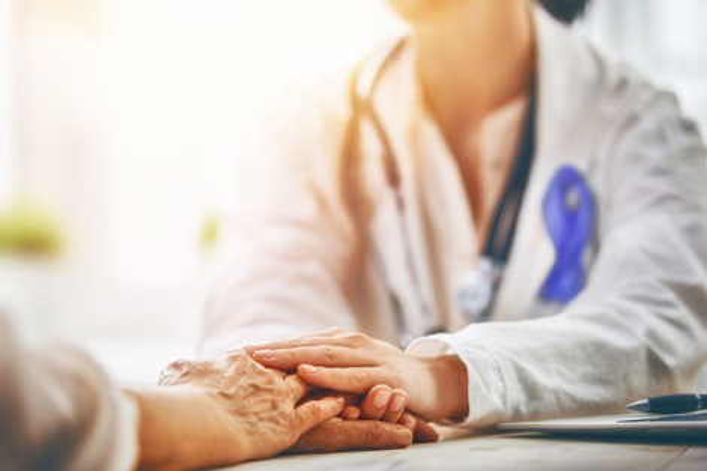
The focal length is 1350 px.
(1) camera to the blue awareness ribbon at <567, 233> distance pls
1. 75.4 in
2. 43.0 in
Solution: 2
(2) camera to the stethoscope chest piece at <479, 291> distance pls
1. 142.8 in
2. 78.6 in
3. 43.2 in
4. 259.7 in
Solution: 3
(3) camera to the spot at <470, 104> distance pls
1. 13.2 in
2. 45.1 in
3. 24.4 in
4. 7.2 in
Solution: 2
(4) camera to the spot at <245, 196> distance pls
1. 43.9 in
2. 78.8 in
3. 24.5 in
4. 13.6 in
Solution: 1
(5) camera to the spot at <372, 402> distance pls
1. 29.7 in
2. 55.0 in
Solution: 1
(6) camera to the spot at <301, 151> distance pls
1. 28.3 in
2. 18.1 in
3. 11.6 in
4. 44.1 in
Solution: 4
